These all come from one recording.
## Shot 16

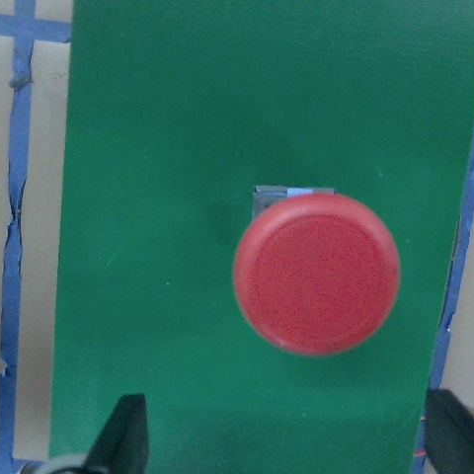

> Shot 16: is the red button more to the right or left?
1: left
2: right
2
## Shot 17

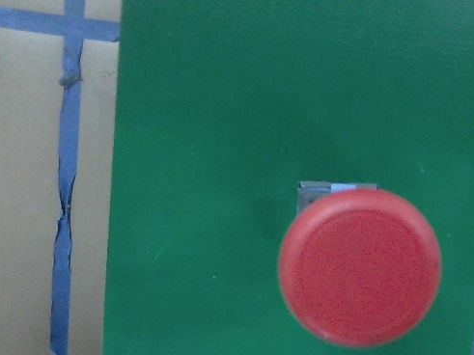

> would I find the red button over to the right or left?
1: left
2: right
2
